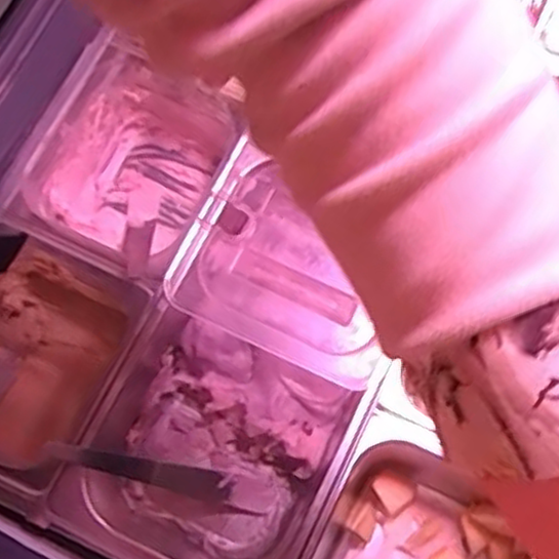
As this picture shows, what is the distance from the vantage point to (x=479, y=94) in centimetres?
21.5

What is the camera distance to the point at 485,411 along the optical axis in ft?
0.76

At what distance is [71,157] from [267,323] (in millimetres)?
227

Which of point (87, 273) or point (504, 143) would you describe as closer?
point (504, 143)

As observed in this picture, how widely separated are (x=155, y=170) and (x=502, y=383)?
537mm

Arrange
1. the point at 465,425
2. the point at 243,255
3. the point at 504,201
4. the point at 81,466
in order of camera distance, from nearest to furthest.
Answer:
the point at 504,201
the point at 465,425
the point at 81,466
the point at 243,255

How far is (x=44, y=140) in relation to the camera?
62.7 centimetres

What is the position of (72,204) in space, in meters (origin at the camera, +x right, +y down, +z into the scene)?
(-0.176, -0.064, 0.665)

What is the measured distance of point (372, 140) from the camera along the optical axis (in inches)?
8.90

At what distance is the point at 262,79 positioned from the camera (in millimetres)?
244

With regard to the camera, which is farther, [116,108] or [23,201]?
[116,108]

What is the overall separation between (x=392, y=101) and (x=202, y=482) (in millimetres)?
431

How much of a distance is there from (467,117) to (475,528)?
44.3cm

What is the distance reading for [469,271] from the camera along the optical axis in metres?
0.22

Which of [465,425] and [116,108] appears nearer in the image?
[465,425]

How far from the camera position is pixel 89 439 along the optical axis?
53.3 cm

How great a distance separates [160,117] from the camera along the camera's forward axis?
68.4 cm

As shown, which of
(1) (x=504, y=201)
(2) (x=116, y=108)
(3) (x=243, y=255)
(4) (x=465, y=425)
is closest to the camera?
(1) (x=504, y=201)

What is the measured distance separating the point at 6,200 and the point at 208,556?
317 mm

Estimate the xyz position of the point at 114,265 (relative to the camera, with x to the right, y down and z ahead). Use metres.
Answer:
(-0.125, -0.010, 0.587)

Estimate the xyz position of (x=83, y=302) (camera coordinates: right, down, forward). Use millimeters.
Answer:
(-162, 19, 641)

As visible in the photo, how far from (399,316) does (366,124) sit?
0.06m

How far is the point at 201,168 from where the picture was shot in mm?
710
